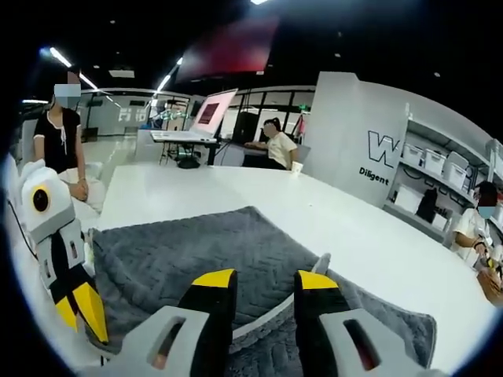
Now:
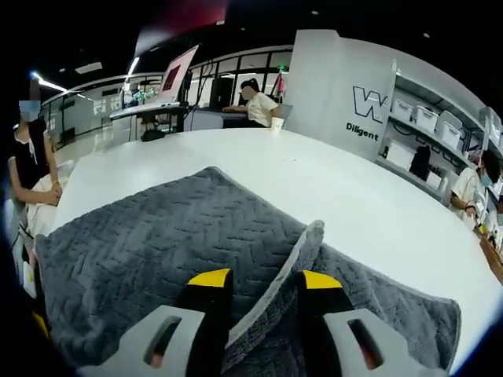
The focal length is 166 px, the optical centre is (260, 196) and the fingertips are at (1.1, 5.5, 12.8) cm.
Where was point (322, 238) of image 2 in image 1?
[328, 265]
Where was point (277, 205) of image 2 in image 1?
[298, 241]
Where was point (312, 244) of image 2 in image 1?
[321, 269]
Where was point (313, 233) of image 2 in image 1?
[323, 261]
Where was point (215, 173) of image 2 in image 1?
[254, 211]
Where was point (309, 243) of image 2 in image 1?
[319, 268]
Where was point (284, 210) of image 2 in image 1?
[303, 244]
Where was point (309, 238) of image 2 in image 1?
[319, 262]
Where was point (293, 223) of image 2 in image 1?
[310, 254]
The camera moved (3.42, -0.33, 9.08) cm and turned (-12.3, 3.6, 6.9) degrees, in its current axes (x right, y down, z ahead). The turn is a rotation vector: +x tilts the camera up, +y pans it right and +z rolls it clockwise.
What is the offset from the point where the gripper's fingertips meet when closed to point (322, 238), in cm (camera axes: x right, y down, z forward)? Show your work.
Same point in image 1: (328, 265)
Lens distortion: too large to triangulate
Depth by eye ~ 16.7 cm
Right of the camera ~ 6.7 cm
Down from the camera ~ 4.6 cm
Offset = (right, down, depth) - fingertips = (6.7, 4.6, 16.7) - (1.1, 5.5, 12.8) = (5.6, -0.9, 3.9) cm
Between the fingers? no
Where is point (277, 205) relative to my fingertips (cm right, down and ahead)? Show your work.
Same point in image 1: (298, 241)
Lens distortion: too large to triangulate
Depth by eye ~ 24.4 cm
Right of the camera = (x - centre x) * depth / focal length = (277 - 260) * 24.4 / 166 = 2.5 cm
Down from the camera = (y - centre y) * depth / focal length = (205 - 196) * 24.4 / 166 = 1.3 cm
Offset = (right, down, depth) - fingertips = (2.5, 1.3, 24.4) - (1.1, 5.5, 12.8) = (1.4, -4.2, 11.6) cm
Between the fingers? no
